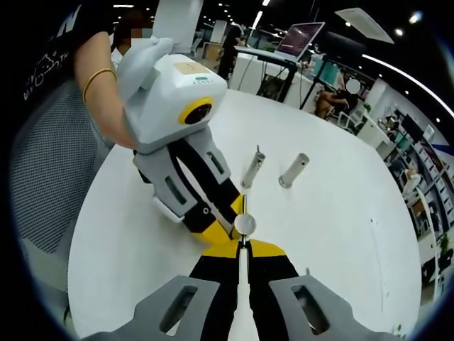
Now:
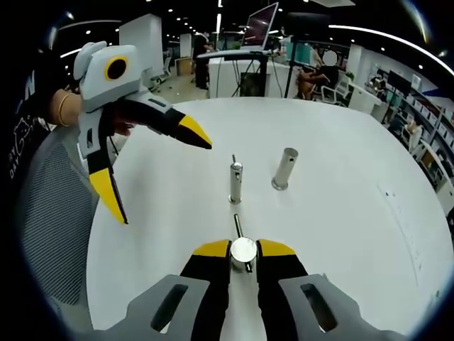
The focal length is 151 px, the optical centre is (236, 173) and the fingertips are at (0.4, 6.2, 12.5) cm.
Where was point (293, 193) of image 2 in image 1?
[294, 194]
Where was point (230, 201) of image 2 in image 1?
[241, 184]
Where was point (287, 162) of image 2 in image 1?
[298, 165]
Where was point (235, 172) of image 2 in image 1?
[258, 159]
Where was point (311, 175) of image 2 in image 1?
[312, 183]
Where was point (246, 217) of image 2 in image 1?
[251, 202]
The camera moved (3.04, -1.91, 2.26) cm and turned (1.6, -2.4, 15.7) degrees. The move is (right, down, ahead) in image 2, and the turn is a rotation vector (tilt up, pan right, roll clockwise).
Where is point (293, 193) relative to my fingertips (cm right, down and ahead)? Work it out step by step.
In image 1: (294, 194)
Lens distortion: too large to triangulate
Depth by eye ≈ 21.5 cm
Right of the camera ≈ 8.6 cm
Down from the camera ≈ 3.0 cm
From the fingertips = (right, down, depth) - fingertips = (8.6, 3.0, 21.5) - (0.4, 6.2, 12.5) = (8.2, -3.2, 9.0) cm
Between the fingers? no
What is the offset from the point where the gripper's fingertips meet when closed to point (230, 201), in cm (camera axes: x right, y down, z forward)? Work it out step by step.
In image 1: (241, 184)
Lens distortion: small
With the camera's turn undone = (241, 184) rotated by (-1.6, 2.4, -15.7) degrees = (251, 186)
Parallax in x = 251 - 230 = 21 px
Pixels from centre = 251 - 236 = 15 px
Depth = (focal length * move right - pixels from centre * move ahead) / parallax = (151 * 3.04 - 15 * 2.26) / 21 = (459.04 - 33.9) / 21 = 425.14 / 21 = 20.2 cm
Right of the camera = (x - centre x) * depth / focal length = (230 - 236) * 20.2 / 151 = -0.8 cm
Down from the camera = (y - centre y) * depth / focal length = (201 - 173) * 20.2 / 151 = 3.7 cm
From the fingertips = (right, down, depth) - fingertips = (-0.8, 3.7, 20.2) - (0.4, 6.2, 12.5) = (-1.2, -2.5, 7.7) cm
Between the fingers? no
